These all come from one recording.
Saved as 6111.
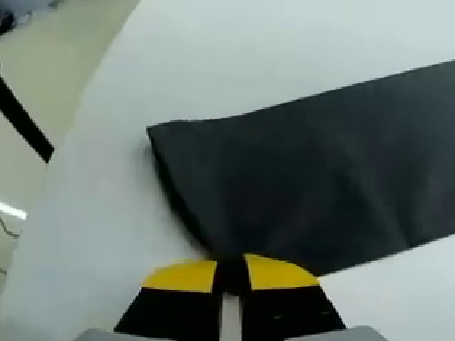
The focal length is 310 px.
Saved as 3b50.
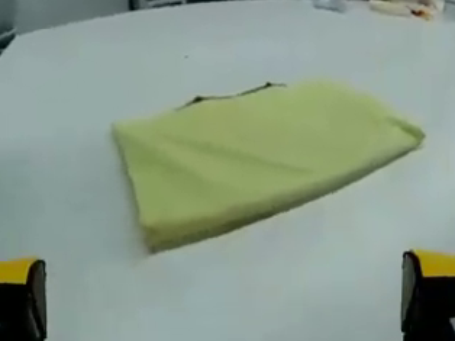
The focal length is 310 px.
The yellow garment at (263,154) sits 336 mm from the camera.
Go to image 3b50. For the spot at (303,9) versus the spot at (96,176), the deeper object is the spot at (303,9).
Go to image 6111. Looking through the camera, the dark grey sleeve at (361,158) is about 155 mm away.
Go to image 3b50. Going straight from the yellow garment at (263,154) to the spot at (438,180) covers 215 mm.
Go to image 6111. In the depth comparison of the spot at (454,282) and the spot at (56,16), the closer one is the spot at (454,282).
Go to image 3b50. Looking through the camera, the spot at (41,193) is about 288 mm away.
